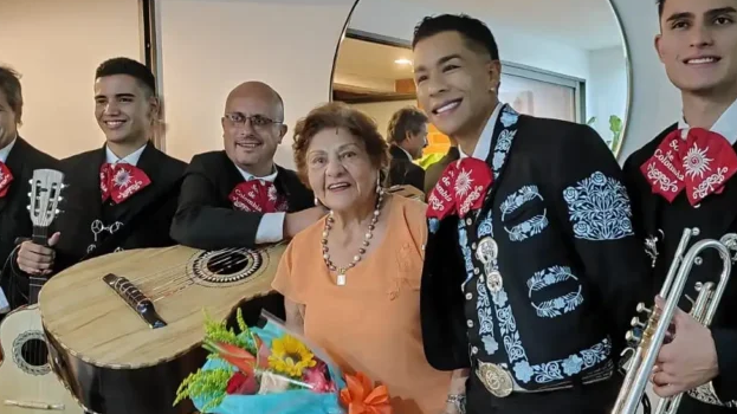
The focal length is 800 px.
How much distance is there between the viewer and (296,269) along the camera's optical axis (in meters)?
1.89

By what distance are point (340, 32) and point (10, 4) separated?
159 cm

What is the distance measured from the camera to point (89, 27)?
3.86 meters

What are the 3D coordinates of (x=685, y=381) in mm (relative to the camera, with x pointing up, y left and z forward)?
(-277, -503, 1220)

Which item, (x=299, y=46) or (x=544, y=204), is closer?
(x=544, y=204)

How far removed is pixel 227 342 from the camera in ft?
5.59

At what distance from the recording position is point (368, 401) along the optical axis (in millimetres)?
1579

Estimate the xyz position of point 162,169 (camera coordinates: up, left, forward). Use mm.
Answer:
(118, 663, 2667)

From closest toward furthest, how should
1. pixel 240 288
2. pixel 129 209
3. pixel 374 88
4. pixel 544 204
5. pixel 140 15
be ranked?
pixel 544 204 < pixel 240 288 < pixel 129 209 < pixel 374 88 < pixel 140 15

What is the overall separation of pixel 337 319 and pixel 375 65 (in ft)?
5.33

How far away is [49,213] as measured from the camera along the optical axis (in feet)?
8.22

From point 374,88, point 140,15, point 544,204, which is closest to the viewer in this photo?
point 544,204

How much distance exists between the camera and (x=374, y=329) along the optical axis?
1717 millimetres

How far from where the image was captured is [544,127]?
1.56m

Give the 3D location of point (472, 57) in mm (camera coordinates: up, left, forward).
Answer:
(303, -212, 1625)

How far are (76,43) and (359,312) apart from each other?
2.70 m

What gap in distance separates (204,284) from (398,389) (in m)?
0.77

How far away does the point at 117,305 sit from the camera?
220cm

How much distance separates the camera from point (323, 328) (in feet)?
5.81

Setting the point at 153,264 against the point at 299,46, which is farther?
the point at 299,46

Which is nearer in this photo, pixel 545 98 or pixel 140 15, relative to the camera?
pixel 545 98

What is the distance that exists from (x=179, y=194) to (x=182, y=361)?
0.81 m

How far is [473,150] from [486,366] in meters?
0.44
